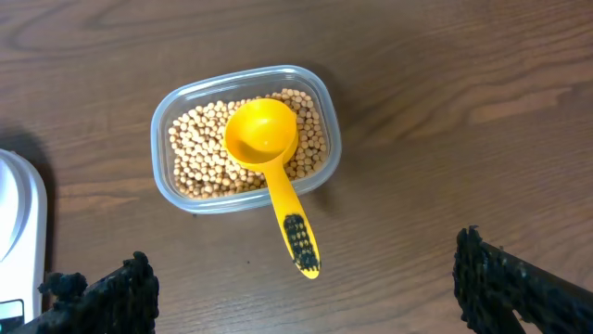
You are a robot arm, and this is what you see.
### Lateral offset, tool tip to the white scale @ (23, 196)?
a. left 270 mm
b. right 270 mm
a

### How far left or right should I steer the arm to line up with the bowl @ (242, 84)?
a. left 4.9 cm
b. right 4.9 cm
a

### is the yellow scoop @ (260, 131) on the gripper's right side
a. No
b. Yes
a

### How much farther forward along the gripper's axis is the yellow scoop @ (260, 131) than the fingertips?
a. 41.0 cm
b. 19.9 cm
b

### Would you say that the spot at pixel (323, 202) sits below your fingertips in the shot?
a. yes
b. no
b

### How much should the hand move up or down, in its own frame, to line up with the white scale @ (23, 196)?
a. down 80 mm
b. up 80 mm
a

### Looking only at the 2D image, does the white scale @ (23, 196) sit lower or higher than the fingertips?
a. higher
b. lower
a

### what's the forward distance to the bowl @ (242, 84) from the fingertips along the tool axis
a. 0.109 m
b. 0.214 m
b

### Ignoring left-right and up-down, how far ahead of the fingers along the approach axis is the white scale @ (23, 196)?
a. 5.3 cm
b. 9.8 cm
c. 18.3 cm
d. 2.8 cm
c

